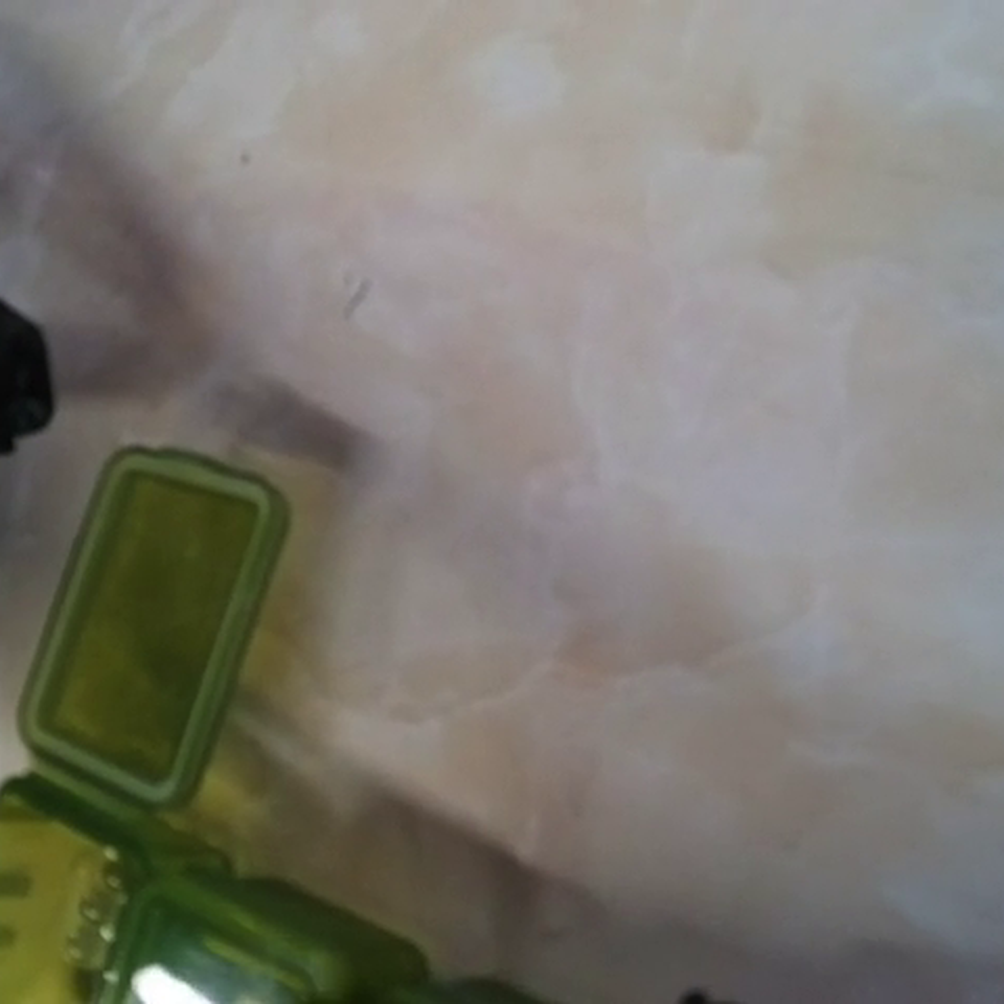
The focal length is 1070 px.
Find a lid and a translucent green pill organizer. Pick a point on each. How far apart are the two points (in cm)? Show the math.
Lid: at (174, 553), depth ~ 12.5 cm
Translucent green pill organizer: at (97, 904), depth ~ 11.2 cm
Offset across the image ~ 4.0 cm
Depth offset = 12.5 - 11.2 = 1.3 cm
Distance = sqrt(offset across the image**2 + depth offset**2) = sqrt(4.0**2 + 1.3**2) = 4.2 cm
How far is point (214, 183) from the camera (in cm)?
16.3
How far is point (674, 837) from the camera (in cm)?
10.8
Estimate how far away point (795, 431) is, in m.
0.112
